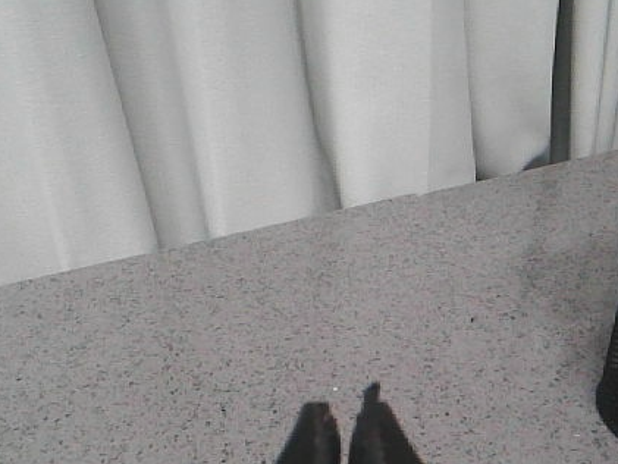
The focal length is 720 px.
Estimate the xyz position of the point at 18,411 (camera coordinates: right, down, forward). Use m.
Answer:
(-0.164, 0.102, 0.420)

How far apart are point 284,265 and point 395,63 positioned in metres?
0.18

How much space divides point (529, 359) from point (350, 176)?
23.6 cm

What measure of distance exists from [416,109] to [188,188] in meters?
0.19

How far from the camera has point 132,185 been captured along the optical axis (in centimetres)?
53.5

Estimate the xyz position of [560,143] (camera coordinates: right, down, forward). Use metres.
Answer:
(0.248, -0.088, 0.709)

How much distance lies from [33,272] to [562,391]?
0.38m

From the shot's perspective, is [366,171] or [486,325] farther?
[366,171]

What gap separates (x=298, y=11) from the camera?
1.798 ft

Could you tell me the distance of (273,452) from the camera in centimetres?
38.2

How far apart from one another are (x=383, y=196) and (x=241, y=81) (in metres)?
0.17

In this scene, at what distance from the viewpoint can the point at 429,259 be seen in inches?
21.06

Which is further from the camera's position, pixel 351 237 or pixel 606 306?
pixel 351 237

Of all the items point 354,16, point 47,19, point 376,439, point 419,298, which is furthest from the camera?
point 354,16

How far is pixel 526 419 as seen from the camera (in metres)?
0.39

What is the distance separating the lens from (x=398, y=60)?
558 millimetres

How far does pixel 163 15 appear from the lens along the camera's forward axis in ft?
1.64

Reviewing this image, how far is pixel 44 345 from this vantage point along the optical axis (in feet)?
1.54

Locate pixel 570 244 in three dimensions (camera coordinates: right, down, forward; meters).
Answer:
(0.198, 0.009, 0.540)

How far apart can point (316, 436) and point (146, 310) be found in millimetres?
417

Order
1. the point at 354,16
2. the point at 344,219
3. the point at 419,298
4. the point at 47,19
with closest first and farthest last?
1. the point at 47,19
2. the point at 419,298
3. the point at 354,16
4. the point at 344,219

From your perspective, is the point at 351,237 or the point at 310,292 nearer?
the point at 310,292

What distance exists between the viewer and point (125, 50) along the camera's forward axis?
1.679 feet
